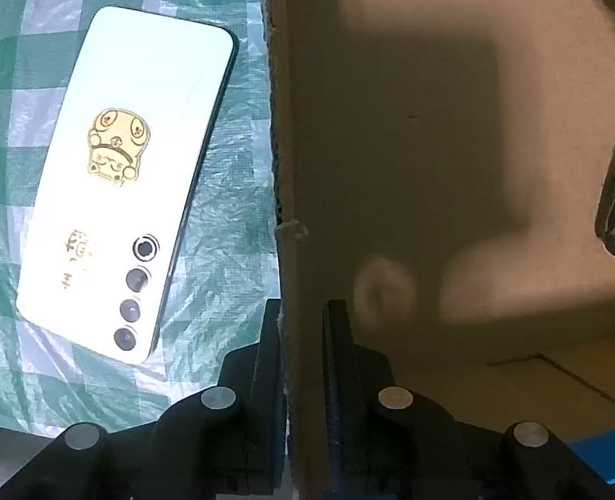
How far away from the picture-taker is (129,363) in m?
0.198

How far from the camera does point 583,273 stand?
0.204 meters

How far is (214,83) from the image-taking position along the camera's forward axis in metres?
0.182

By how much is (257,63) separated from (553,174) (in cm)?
15.5

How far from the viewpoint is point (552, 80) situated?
0.192m

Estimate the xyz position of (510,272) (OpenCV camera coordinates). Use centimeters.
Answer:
(9.9, 1.3, 20.1)

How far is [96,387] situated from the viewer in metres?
0.199

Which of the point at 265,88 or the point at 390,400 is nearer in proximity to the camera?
the point at 390,400

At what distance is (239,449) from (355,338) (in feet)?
0.426

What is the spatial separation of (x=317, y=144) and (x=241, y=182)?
0.037 meters

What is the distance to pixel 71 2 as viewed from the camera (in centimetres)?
17.6

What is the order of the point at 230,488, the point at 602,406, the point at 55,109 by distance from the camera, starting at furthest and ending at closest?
the point at 55,109, the point at 602,406, the point at 230,488

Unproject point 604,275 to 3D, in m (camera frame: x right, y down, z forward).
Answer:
(0.163, 0.019, 0.205)

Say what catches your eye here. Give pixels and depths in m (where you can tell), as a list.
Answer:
- open cardboard box [282, 71]
- white phone [127, 180]: 0.185 m

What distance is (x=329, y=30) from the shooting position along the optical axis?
184 mm

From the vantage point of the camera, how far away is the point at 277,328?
10.7 centimetres

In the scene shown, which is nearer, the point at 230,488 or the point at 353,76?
the point at 230,488
